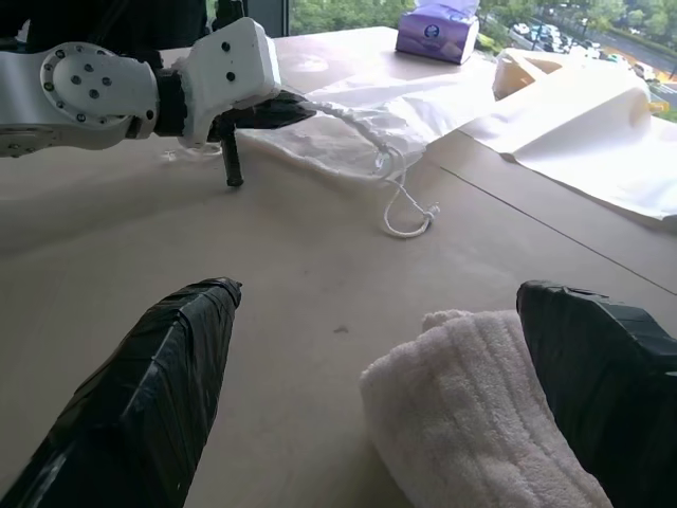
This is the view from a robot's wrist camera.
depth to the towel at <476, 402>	14 centimetres
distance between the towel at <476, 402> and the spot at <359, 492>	6 centimetres
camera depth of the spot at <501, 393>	14 centimetres
